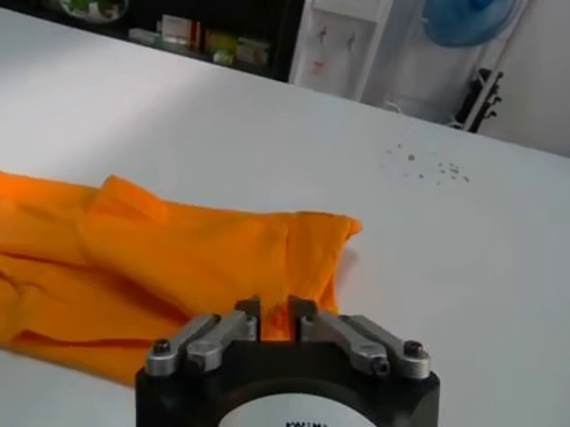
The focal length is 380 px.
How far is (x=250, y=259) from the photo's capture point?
28.8 cm

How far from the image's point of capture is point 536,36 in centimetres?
164.0

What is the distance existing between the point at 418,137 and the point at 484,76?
1348 mm

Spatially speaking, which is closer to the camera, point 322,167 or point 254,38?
point 322,167

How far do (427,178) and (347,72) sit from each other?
1.166 metres

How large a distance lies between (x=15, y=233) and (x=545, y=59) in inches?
79.99

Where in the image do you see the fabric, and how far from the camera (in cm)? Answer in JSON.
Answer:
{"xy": [56, 257], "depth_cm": 25.3}

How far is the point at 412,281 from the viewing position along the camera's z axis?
322mm

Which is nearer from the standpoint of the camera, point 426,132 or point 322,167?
point 322,167

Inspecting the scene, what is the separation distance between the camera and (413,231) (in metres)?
0.378

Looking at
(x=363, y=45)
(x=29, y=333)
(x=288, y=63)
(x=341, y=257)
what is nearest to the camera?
(x=29, y=333)

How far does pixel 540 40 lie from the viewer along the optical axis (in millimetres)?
1646

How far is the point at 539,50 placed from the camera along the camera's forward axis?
1.666 metres

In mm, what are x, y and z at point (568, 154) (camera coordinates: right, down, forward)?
(1336, -277, 1896)

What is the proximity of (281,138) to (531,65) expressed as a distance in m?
1.711

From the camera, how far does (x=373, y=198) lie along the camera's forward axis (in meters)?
0.408

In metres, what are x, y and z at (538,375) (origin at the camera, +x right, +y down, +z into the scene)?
(0.174, 0.112, 0.275)

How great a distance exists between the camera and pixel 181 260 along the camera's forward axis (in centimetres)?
27.0
